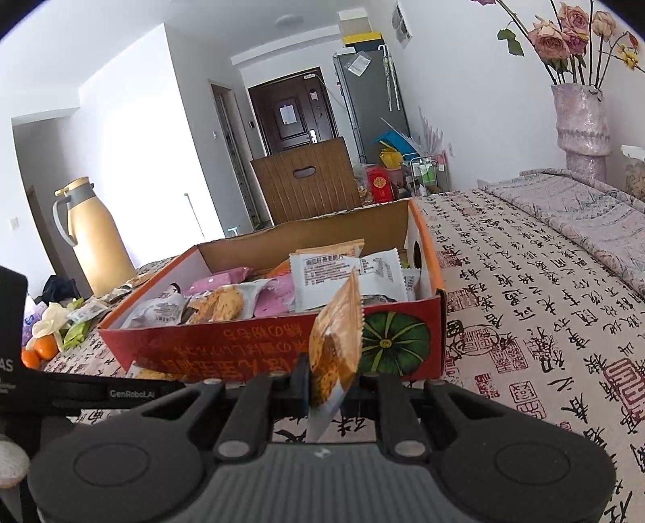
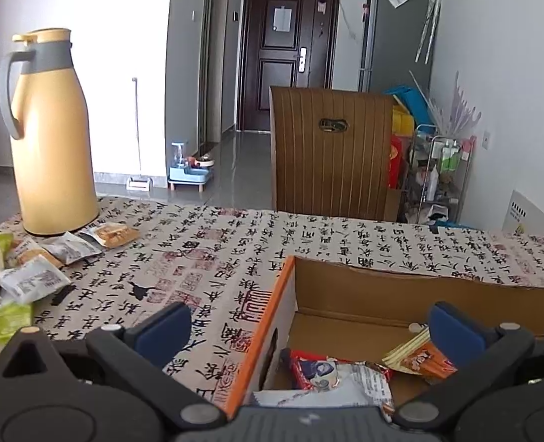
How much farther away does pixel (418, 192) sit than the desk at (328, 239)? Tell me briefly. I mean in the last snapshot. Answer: Roughly 1.45m.
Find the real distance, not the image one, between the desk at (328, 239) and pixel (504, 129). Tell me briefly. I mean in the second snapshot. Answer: Roughly 1.39m.
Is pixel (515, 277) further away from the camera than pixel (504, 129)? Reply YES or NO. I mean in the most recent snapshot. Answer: NO
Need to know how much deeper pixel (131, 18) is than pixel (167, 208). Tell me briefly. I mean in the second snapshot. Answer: About 1.62m further away.
